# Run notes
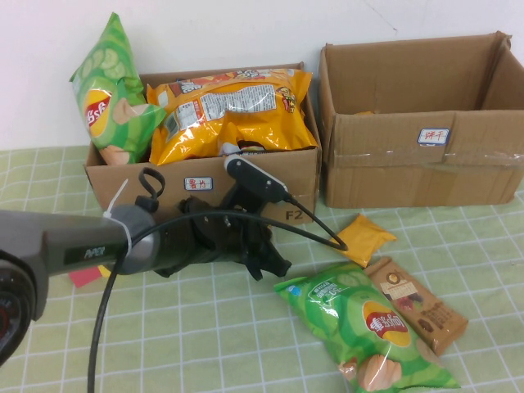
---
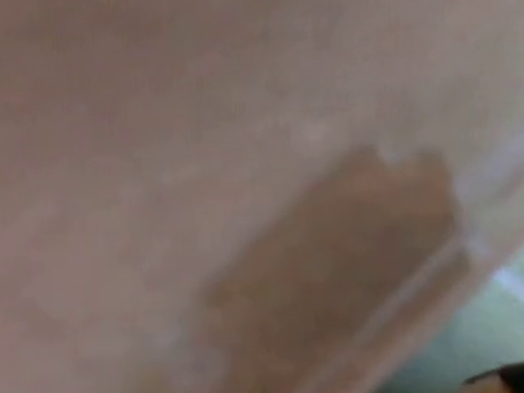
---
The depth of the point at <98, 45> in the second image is 21.0 cm.
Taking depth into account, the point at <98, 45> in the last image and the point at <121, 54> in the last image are 0.5 cm apart.
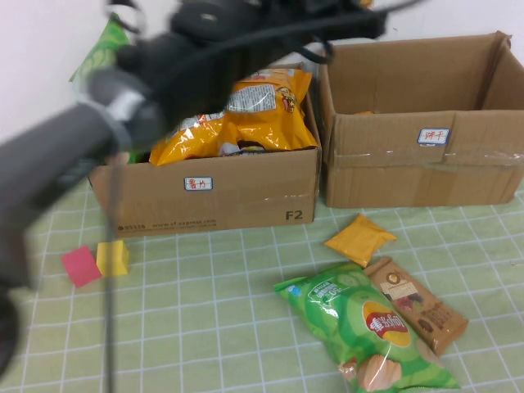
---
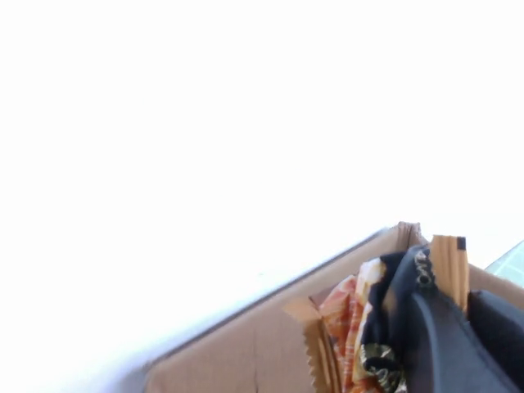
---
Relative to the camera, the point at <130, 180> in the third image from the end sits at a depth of 19.8 cm.
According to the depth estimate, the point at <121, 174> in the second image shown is 19.9 cm from the camera.
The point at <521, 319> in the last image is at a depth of 9.5 cm.
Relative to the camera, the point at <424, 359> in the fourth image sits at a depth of 9.6 cm.
